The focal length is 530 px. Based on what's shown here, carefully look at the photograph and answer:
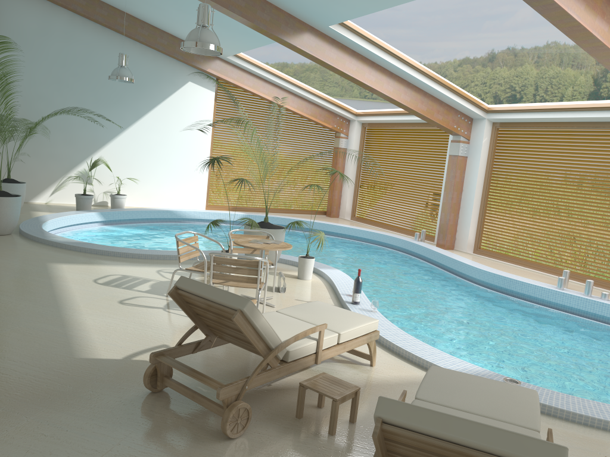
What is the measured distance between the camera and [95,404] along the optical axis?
3.53 metres

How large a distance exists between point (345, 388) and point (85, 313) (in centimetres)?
302

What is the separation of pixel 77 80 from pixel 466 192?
961cm

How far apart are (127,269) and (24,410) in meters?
3.97

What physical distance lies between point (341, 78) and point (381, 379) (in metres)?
18.3

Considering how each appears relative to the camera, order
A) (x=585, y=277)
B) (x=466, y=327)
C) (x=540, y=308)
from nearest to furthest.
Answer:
(x=466, y=327) → (x=540, y=308) → (x=585, y=277)

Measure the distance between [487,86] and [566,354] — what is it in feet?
47.9

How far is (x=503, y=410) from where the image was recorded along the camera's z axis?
3093 millimetres

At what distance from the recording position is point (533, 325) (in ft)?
24.9

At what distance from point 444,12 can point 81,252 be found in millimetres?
16971

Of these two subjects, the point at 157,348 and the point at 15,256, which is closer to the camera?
the point at 157,348

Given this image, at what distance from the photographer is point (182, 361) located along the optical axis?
438cm

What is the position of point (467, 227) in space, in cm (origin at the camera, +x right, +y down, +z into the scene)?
(374, -2, 1212)

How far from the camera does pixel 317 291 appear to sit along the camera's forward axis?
7161 mm

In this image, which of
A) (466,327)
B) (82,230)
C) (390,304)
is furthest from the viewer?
(82,230)

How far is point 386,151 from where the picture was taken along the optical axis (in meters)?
15.5

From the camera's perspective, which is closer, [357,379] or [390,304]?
[357,379]

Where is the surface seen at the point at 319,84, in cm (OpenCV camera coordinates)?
(59, -582, 2139)

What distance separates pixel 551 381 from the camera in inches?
217

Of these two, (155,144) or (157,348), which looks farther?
(155,144)

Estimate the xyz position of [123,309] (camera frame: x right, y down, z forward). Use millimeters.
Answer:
(-1903, 853, 5543)

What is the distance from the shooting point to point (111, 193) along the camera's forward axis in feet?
44.4

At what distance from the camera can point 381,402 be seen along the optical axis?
6.92 ft
